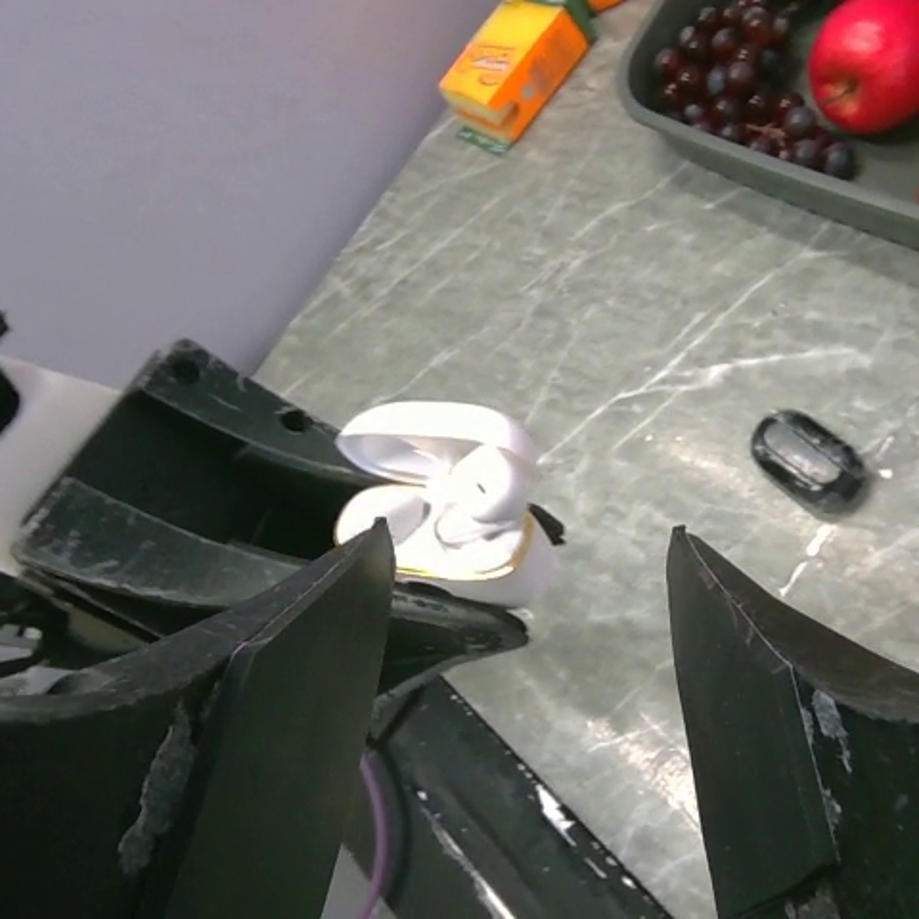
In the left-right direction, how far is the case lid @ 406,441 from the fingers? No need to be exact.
left 3 cm

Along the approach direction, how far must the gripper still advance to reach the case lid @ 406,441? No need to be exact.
4 cm

